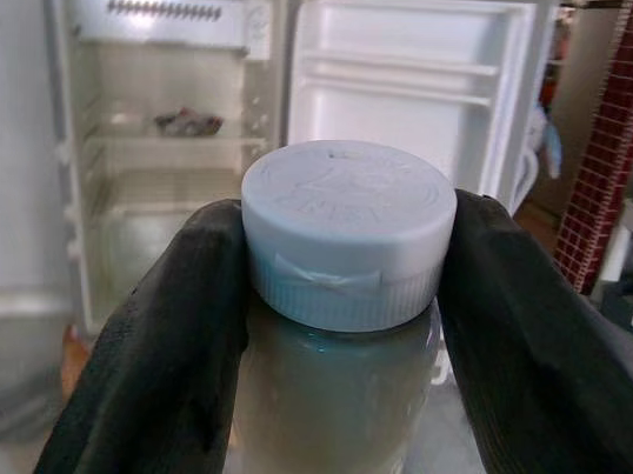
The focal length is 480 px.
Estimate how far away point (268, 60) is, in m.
0.943
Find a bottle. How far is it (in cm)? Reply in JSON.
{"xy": [350, 218], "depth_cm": 7.5}
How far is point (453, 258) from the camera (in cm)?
8.3
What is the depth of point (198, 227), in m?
0.082
